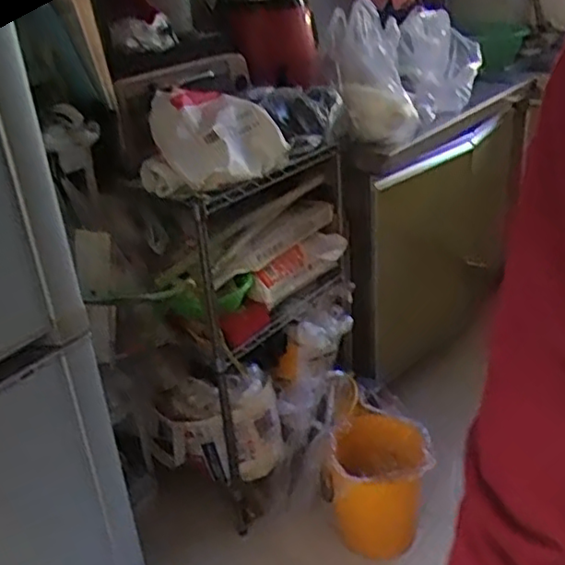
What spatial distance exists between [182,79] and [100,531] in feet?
2.405

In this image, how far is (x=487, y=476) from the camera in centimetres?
35.5

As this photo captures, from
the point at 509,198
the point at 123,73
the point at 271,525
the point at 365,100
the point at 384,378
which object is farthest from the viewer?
the point at 509,198

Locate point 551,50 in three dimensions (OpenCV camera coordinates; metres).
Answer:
(0.762, -0.658, 1.881)

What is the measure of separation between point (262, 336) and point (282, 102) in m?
0.471

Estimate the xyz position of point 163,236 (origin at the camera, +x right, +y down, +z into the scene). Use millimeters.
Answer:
(-220, -85, 1223)

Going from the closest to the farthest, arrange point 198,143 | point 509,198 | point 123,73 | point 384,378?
point 123,73
point 198,143
point 384,378
point 509,198

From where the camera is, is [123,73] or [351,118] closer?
[123,73]

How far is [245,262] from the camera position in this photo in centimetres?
127.6

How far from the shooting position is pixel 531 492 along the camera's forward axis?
1.075 feet

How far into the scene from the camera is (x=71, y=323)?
799 millimetres

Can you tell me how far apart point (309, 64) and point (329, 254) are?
391 millimetres

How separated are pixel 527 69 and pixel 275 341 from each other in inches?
43.02

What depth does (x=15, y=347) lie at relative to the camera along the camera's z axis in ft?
2.456

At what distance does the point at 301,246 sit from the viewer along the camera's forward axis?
1.378 m

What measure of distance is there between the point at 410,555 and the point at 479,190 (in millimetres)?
919

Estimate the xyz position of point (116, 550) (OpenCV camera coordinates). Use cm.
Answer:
(-27.3, 44.1, 109.2)

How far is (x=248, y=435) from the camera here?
1396 mm

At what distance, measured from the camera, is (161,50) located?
3.287ft

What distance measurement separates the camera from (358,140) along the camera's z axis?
1.298m

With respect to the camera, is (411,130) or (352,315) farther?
(352,315)

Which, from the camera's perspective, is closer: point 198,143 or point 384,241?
point 198,143

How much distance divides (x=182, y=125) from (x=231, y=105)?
12.1 centimetres
